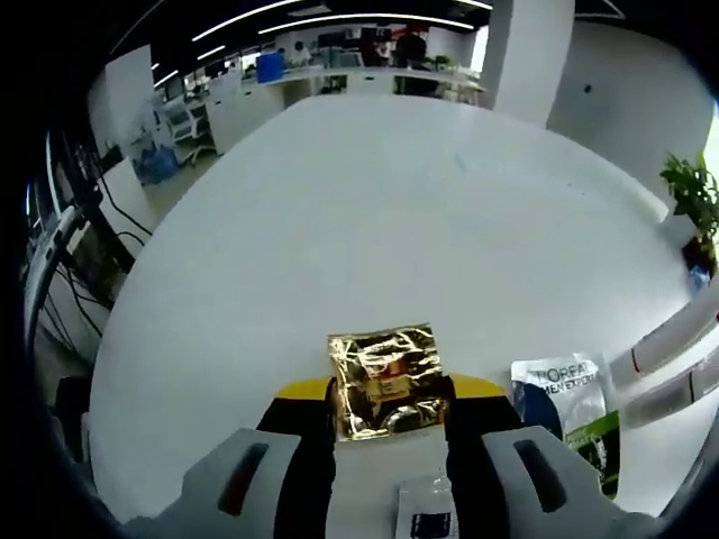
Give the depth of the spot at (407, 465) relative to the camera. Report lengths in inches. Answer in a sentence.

The spot at (407, 465) is at a depth of 4.1 in.

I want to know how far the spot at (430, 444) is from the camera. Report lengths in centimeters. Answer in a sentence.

The estimated depth of the spot at (430, 444) from the camera is 11.2 cm.

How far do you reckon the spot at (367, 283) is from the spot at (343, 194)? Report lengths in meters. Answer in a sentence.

In the real scene, the spot at (367, 283) and the spot at (343, 194) are separated by 0.122 m, point to point.

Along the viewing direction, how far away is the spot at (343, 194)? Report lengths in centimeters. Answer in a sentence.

The spot at (343, 194) has a depth from the camera of 24.9 cm.

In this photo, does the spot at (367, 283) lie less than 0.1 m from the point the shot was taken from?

no

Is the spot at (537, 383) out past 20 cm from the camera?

no

